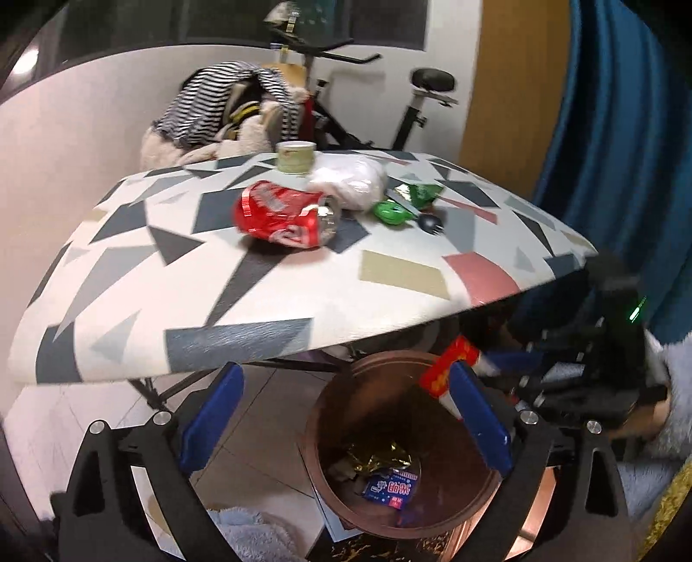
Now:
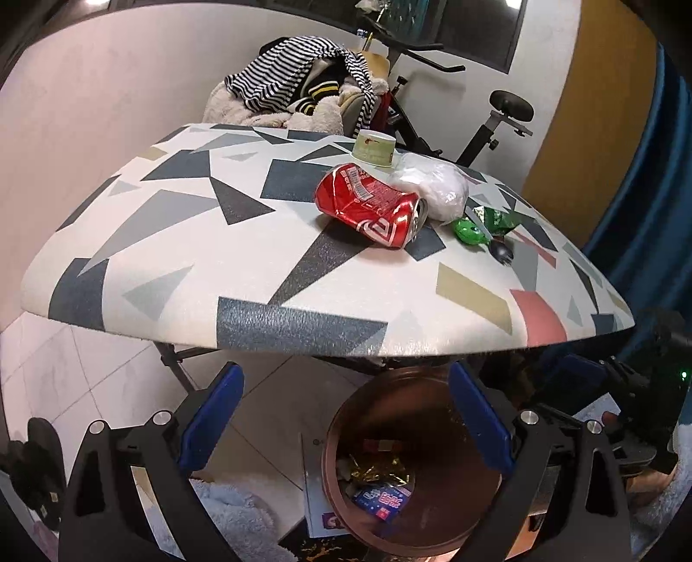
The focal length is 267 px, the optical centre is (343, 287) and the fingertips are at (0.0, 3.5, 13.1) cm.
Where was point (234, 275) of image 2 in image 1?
[173, 309]
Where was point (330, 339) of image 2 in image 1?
[262, 343]
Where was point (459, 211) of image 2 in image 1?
[377, 196]
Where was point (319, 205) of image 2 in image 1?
[238, 227]
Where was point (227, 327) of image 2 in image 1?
[174, 353]
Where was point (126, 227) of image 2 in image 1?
[83, 289]
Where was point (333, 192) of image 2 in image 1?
[245, 212]
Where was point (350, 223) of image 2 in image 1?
[263, 237]
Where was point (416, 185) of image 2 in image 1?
[328, 183]
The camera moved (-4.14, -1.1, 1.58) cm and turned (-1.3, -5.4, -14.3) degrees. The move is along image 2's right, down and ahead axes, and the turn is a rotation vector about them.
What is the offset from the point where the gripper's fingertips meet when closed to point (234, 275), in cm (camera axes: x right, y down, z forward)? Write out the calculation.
In image 1: (173, 309)
Lens distortion: too large to triangulate
Estimated depth ≈ 19.1 cm
Right of the camera ≈ -8.3 cm
Down from the camera ≈ -0.9 cm
Offset = (right, down, depth) - fingertips = (-8.3, -0.9, 19.1) - (0.0, 3.5, 13.1) = (-8.3, -4.4, 6.0) cm
Between the fingers? no
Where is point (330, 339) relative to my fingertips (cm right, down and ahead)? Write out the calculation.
In image 1: (262, 343)
Lens distortion: too large to triangulate
Estimated depth ≈ 17.5 cm
Right of the camera = (x - centre x) * depth / focal length = (330 - 343) * 17.5 / 267 = -0.9 cm
Down from the camera = (y - centre y) * depth / focal length = (339 - 287) * 17.5 / 267 = 3.4 cm
Offset = (right, down, depth) - fingertips = (-0.9, 3.4, 17.5) - (0.0, 3.5, 13.1) = (-0.9, -0.1, 4.4) cm
Between the fingers? no
